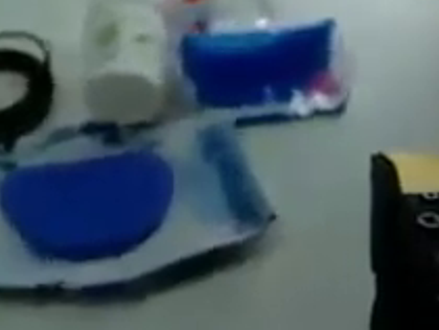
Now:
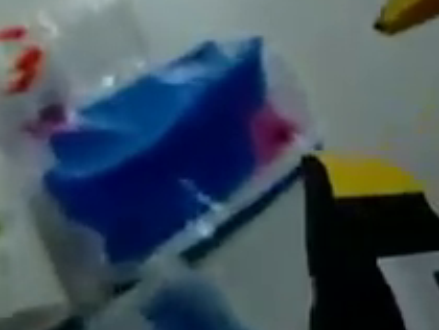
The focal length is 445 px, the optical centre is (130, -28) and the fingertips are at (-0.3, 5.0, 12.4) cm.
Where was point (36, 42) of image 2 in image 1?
out of view
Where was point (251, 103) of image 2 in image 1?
[315, 57]
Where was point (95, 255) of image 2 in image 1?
[186, 95]
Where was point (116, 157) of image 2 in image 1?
[223, 47]
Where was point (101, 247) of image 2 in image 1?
[192, 93]
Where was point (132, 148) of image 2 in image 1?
[234, 46]
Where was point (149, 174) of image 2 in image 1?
[237, 65]
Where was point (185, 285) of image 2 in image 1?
[225, 127]
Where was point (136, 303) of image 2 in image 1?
[194, 125]
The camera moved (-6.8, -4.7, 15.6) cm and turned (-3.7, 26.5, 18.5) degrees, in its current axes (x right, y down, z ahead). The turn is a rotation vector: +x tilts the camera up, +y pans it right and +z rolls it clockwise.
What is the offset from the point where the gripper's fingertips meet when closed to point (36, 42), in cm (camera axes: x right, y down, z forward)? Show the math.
Same point in image 1: out of view, so can't triangulate
Depth ≈ 23.3 cm
Right of the camera ≈ -5.1 cm
Down from the camera ≈ 3.8 cm
Offset = (right, down, depth) - fingertips = (-5.1, 3.8, 23.3) - (-0.3, 5.0, 12.4) = (-4.8, -1.2, 10.9) cm
Is that point where the fingertips would close? no
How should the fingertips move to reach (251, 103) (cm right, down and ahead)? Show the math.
Same point in image 1: (315, 57)
Lens distortion: too large to triangulate
Depth ≈ 22.5 cm
Right of the camera ≈ 6.5 cm
Down from the camera ≈ 7.0 cm
Offset = (right, down, depth) - fingertips = (6.5, 7.0, 22.5) - (-0.3, 5.0, 12.4) = (6.8, 2.0, 10.1) cm
Is that point where the fingertips would close? no
